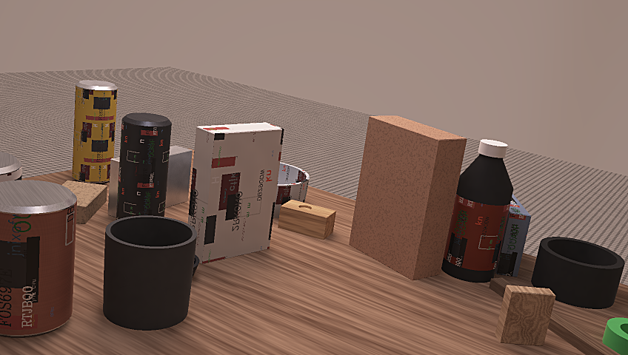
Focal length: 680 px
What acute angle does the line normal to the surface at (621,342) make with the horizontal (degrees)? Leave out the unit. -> 1
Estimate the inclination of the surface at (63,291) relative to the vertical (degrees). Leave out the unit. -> 0
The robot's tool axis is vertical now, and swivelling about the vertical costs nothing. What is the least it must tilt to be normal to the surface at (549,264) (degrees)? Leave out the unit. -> 90
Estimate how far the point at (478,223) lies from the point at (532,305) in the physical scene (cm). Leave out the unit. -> 14
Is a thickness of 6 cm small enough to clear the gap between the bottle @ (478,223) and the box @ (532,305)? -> yep
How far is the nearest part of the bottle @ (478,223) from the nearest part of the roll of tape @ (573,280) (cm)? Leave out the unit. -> 4
